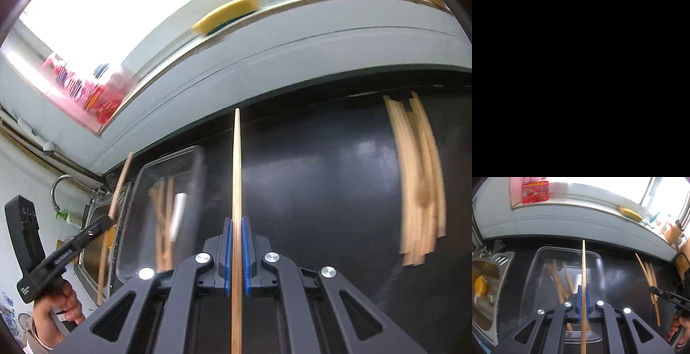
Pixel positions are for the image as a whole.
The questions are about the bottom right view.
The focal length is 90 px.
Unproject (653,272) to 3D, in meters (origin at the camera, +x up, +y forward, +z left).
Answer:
(-0.041, 0.383, -0.441)

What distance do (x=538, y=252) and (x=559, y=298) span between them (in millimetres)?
164

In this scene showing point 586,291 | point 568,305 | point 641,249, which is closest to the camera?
point 568,305

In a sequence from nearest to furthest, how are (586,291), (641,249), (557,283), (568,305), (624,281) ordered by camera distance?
(568,305), (586,291), (557,283), (624,281), (641,249)

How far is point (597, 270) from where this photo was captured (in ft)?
0.888

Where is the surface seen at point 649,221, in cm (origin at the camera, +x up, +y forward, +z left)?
(23.5, 30.7, -36.6)

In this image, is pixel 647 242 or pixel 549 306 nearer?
pixel 549 306

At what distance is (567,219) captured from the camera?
0.273 meters

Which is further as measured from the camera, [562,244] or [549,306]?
[562,244]

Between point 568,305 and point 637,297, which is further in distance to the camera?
point 637,297

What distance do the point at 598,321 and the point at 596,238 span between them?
1.081ft

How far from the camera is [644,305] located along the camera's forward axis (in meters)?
0.262

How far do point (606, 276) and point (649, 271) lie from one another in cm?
30.0

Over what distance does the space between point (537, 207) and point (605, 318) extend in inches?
13.23

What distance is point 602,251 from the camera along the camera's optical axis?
1.257 feet

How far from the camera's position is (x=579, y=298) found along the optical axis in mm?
93

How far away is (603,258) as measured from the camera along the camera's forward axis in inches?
14.12

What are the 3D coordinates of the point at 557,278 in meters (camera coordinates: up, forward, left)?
(-0.041, 0.271, 0.077)

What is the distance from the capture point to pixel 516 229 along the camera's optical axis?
274 millimetres

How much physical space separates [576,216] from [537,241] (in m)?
0.195

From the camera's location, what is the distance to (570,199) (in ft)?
0.855

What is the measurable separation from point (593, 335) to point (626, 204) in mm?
511

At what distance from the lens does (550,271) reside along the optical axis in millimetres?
280
